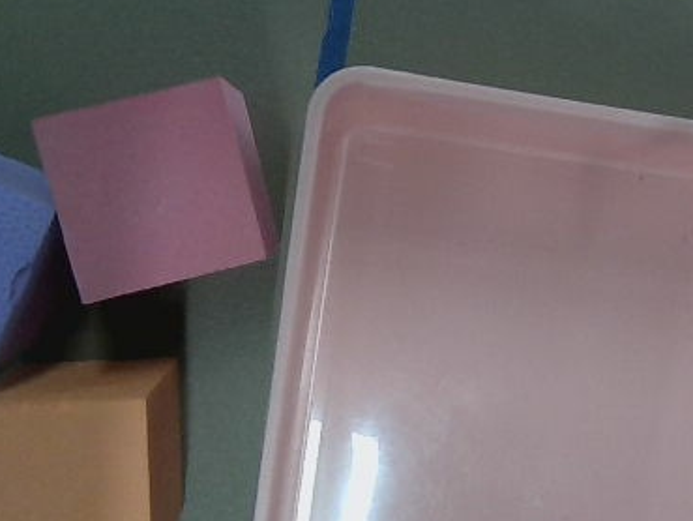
The distance between the camera and the pink tray @ (x=589, y=441) comes out to 34.9 cm.
The camera sees the spot at pixel (x=559, y=162) at a depth of 33.7 cm.
Looking through the camera, the spot at pixel (x=645, y=117) is about 24.0 cm away.
From the viewpoint of this photo, the spot at pixel (x=675, y=207) is 34.0 cm away.
The spot at pixel (x=120, y=456) is at a depth of 29.1 cm.
The spot at pixel (x=641, y=518) appears at a camera distance of 35.3 cm.
Measured from the camera, the spot at pixel (x=472, y=405) is 34.7 cm away.
